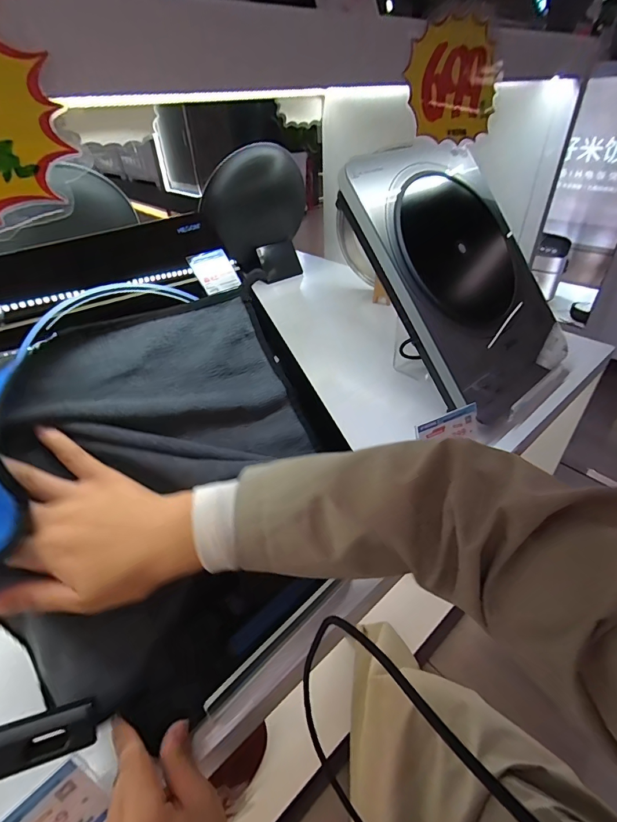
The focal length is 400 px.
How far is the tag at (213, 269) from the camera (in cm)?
43.2
